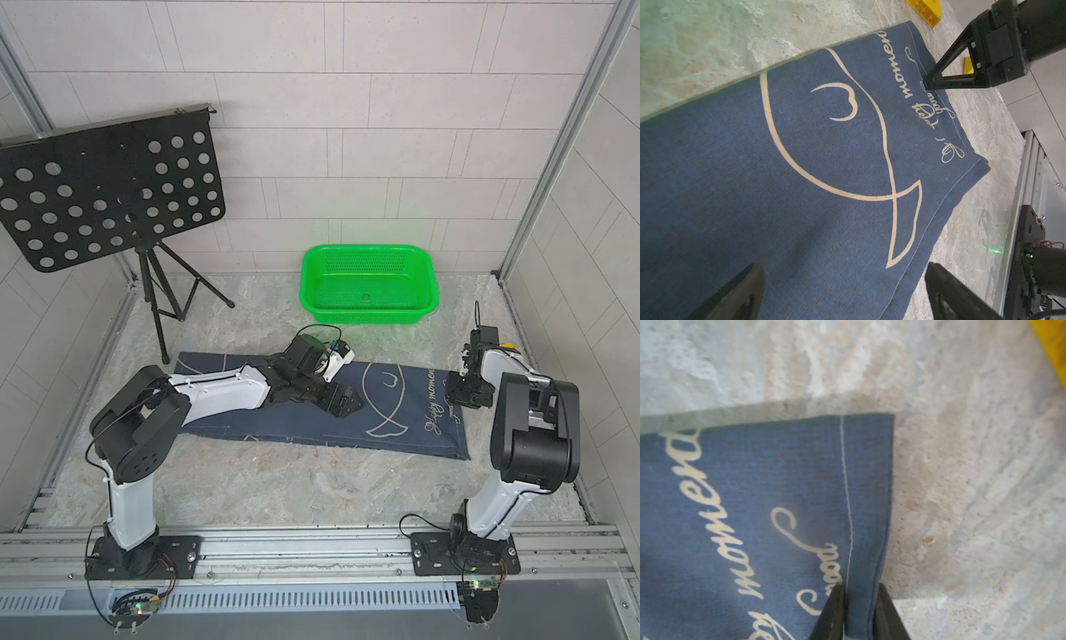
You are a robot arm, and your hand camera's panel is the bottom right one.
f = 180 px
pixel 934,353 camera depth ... 2.5 inches
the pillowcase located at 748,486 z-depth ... 3.2 inches
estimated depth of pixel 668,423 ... 3.3 inches
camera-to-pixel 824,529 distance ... 3.3 inches
